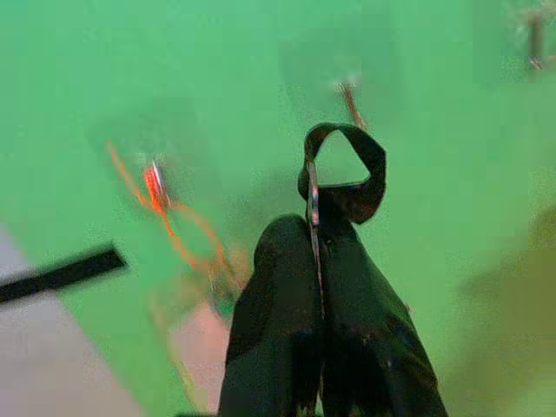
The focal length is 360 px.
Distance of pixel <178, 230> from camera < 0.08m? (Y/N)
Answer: N
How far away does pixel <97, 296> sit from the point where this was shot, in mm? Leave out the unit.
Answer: 215
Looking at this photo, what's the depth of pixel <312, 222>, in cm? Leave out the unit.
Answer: 8.1
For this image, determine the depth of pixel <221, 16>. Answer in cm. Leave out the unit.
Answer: 15.8
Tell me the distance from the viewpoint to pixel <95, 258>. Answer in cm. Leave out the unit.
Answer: 20.4
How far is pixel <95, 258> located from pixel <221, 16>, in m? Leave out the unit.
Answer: 0.148
